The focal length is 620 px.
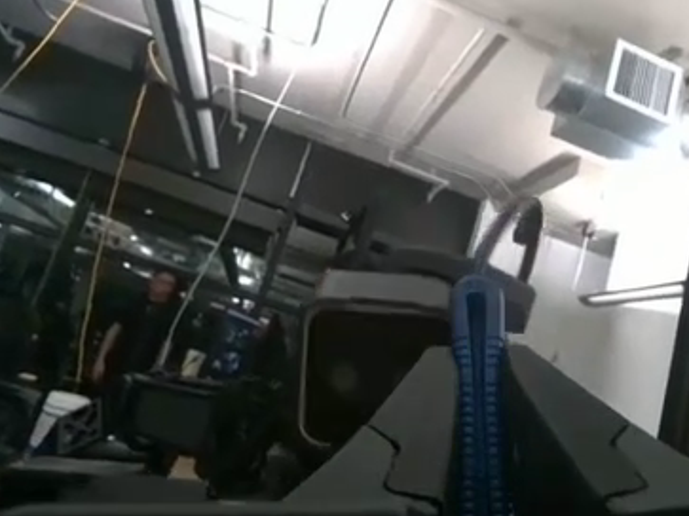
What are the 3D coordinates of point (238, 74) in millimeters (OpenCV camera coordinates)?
(-693, -1225, 4226)

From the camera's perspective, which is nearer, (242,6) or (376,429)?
(376,429)

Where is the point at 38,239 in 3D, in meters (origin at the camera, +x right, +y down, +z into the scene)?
(-2.057, -0.124, 4.475)

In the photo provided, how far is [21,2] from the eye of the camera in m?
4.418

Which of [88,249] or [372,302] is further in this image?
[88,249]

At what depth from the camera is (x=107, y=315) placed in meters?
4.375

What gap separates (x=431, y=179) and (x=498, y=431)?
179.02 inches

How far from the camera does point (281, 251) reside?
4720 millimetres

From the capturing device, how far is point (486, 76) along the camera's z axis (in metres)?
3.288

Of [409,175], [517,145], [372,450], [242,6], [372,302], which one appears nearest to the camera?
[372,450]

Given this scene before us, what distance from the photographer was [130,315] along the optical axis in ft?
14.026

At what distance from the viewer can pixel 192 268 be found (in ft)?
14.849

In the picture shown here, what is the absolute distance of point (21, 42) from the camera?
4.762 m

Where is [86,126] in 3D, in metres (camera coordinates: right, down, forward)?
(-1.842, -0.956, 4.704)

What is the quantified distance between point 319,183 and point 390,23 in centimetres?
178.6

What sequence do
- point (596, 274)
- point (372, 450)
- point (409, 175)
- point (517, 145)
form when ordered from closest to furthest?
point (372, 450) → point (517, 145) → point (596, 274) → point (409, 175)

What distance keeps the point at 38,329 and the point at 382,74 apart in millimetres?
2789

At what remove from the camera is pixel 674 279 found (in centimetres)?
347.6

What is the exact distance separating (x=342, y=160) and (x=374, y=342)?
475.2cm

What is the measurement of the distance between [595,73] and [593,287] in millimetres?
2093

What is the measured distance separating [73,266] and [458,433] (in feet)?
15.572

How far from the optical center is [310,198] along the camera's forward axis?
188.26 inches
